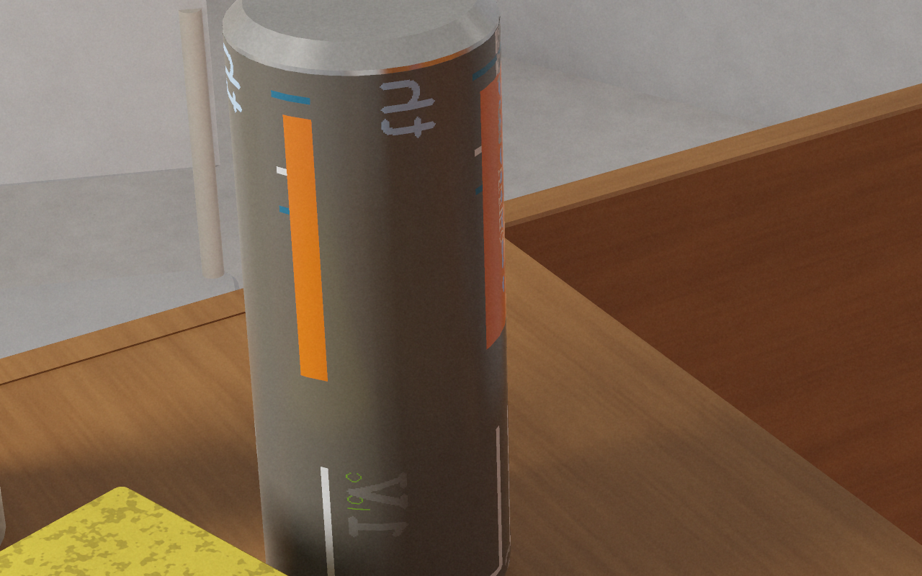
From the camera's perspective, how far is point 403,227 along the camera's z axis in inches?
17.15

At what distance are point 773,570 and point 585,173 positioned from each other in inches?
147.11

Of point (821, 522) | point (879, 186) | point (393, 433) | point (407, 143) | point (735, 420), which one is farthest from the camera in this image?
point (879, 186)

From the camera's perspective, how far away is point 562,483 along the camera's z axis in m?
0.534

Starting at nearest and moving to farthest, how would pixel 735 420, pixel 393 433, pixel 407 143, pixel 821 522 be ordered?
pixel 407 143 < pixel 393 433 < pixel 821 522 < pixel 735 420

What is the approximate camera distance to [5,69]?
2.772m

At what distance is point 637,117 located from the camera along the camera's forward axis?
4.435m

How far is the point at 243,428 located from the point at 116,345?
5.4 cm

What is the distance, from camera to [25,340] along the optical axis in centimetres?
280.5

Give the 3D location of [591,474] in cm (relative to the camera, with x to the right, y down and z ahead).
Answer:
(3.0, 4.3, 53.7)

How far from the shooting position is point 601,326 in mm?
598

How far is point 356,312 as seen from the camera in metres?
0.443

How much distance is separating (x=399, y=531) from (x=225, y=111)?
161.00 inches

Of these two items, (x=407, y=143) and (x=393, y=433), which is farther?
(x=393, y=433)

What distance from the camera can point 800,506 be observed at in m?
0.523

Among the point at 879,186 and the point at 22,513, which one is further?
the point at 879,186

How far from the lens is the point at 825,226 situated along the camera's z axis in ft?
2.343

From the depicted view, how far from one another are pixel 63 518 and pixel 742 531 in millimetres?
152

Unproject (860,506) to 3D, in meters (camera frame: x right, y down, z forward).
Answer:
(0.090, 0.049, 0.522)

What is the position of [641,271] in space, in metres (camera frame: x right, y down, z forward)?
(0.053, -0.005, 0.683)

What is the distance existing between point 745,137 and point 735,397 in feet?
0.278

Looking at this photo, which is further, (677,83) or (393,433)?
(677,83)

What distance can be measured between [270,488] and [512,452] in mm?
85
